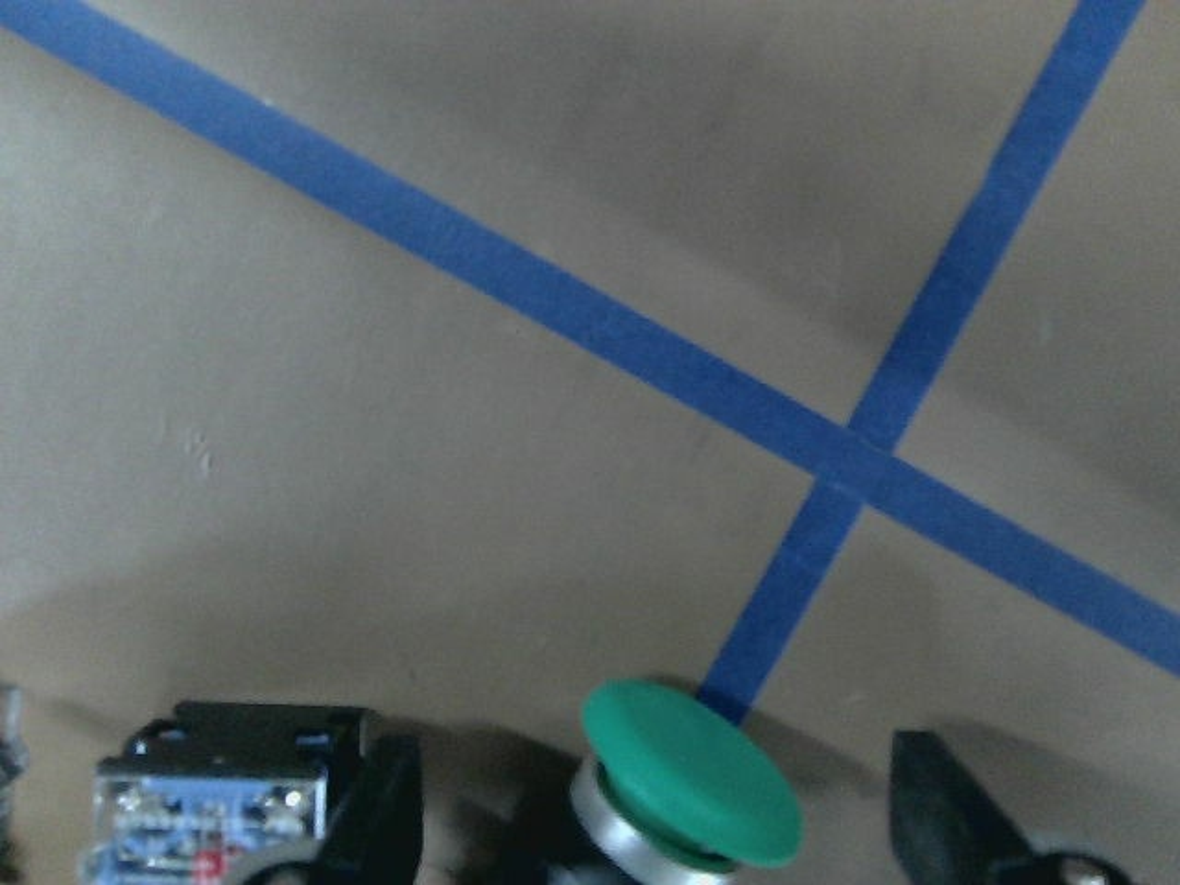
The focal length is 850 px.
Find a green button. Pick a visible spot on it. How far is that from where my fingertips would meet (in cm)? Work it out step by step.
Where the fingertips would meet: pixel (660, 752), depth ≈ 16.0 cm
Green button: pixel (690, 778), depth ≈ 12.9 cm
Forward = object depth - fingertip depth = 12.9 - 16.0 = -3.1 cm
Right of the fingertips ≈ 0.2 cm
Down from the fingertips ≈ -0.8 cm
Total distance = sqrt(forward^2 + right^2 + down^2) = sqrt((-3.1)^2 + 0.2^2 + (-0.8)^2) = 3.2 cm
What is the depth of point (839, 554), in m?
0.15
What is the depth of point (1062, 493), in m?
0.15
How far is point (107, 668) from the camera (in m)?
0.15
